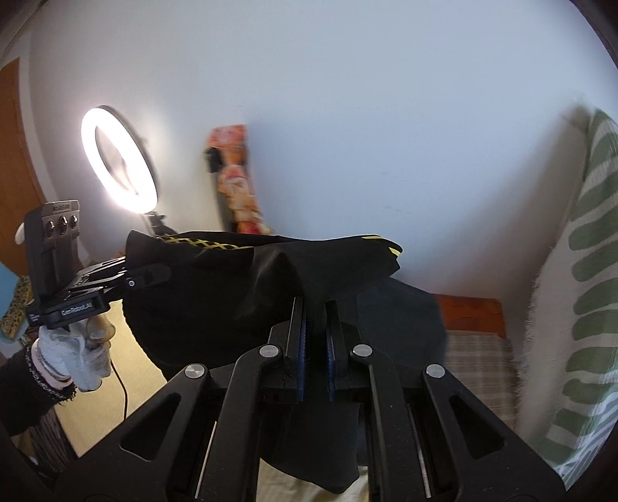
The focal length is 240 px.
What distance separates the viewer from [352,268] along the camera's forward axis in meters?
0.116

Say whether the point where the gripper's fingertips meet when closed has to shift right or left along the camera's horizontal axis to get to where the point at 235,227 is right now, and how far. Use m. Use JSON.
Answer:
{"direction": "left", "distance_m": 0.121}

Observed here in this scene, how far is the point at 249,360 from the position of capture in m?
0.071

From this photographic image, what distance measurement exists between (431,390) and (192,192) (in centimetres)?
49.3

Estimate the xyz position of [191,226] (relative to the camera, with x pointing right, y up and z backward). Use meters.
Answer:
(-0.275, 0.040, -0.508)

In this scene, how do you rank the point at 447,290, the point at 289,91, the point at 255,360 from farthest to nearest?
the point at 447,290 > the point at 289,91 > the point at 255,360

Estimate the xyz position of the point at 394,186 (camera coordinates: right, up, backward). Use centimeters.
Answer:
(11.7, 7.9, -31.0)

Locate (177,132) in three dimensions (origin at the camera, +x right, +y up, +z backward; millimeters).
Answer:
(-240, 202, -351)

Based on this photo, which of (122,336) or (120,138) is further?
(122,336)

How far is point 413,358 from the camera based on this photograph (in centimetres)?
23.3

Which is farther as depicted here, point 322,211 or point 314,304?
point 322,211

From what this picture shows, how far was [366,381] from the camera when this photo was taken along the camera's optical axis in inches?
2.60

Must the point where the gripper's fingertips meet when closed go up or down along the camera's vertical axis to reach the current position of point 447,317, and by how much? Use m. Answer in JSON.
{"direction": "down", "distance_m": 0.109}

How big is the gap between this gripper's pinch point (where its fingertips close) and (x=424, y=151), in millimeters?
250

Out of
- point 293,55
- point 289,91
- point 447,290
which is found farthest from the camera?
point 447,290

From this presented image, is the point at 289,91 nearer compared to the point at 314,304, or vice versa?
the point at 314,304

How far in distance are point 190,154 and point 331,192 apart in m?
0.266

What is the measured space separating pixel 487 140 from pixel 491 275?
24.5cm

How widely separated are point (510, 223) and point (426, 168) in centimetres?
16.7

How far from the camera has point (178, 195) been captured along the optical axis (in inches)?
17.92

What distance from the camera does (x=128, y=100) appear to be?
12.68 inches

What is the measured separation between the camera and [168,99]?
0.309 m

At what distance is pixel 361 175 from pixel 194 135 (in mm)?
287

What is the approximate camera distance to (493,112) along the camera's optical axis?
0.192m

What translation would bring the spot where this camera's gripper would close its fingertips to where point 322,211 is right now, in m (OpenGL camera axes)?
(0.020, 0.087, -0.247)

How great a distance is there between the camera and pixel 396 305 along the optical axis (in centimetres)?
31.5
